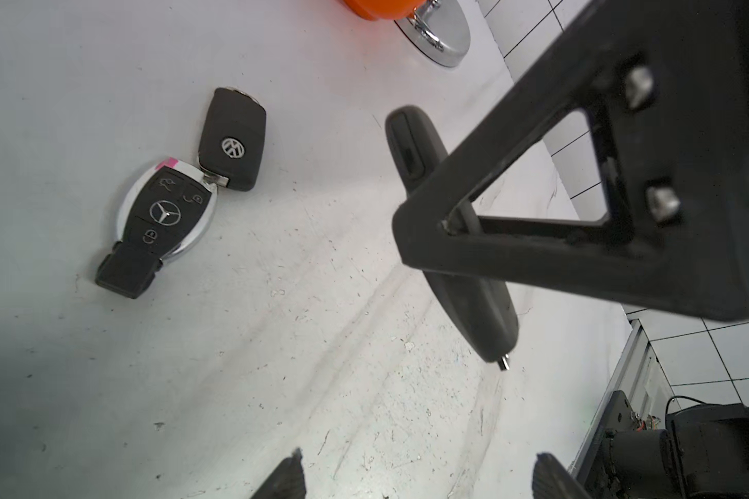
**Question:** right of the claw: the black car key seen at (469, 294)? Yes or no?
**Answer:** Yes

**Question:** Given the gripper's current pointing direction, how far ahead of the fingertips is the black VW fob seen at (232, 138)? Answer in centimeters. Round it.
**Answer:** Approx. 16 cm.

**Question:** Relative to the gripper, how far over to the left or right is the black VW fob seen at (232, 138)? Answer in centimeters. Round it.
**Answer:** For the black VW fob seen at (232, 138): 11 cm left.

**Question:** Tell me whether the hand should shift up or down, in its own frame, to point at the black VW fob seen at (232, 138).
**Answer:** In gripper coordinates, pointing straight at the black VW fob seen at (232, 138) requires the gripper to move up.

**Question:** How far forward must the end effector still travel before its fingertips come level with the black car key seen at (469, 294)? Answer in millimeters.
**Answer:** That'd be 30 mm.

